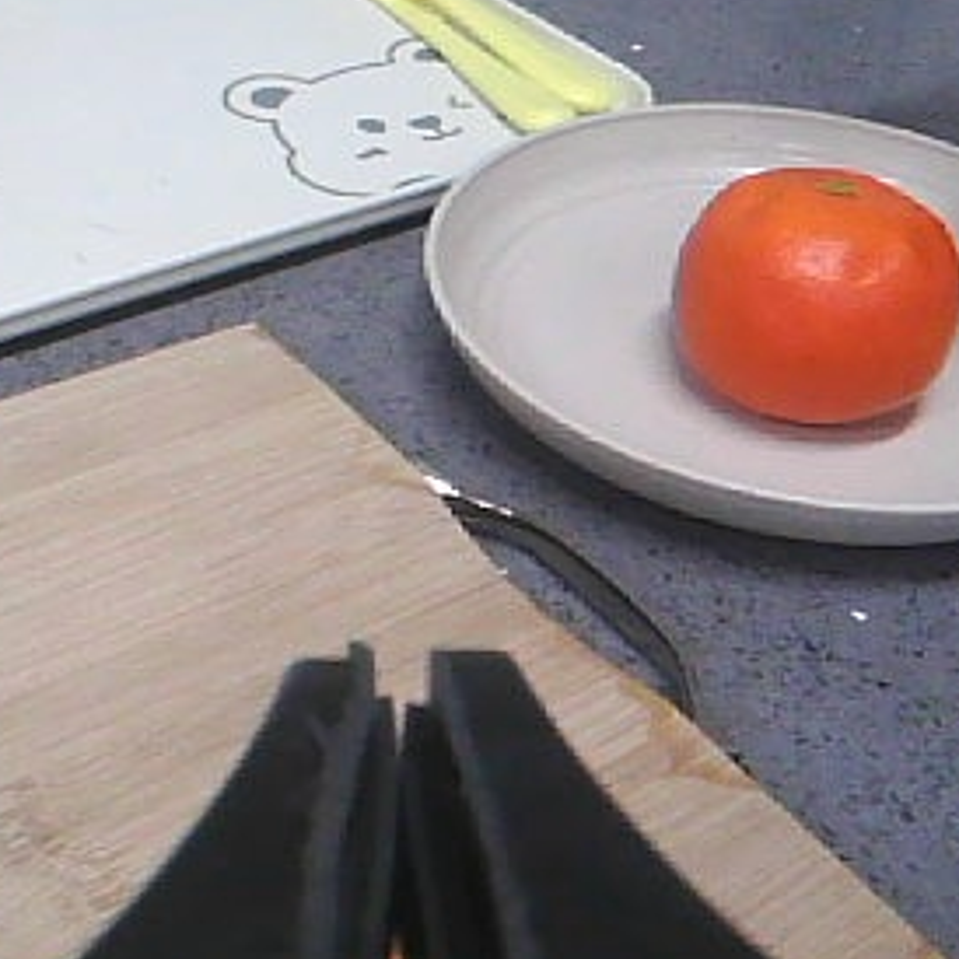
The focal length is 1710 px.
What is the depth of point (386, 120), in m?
0.569
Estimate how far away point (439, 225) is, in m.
0.464
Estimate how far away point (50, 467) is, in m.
0.392
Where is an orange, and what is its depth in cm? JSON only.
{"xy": [820, 281], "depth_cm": 40.7}
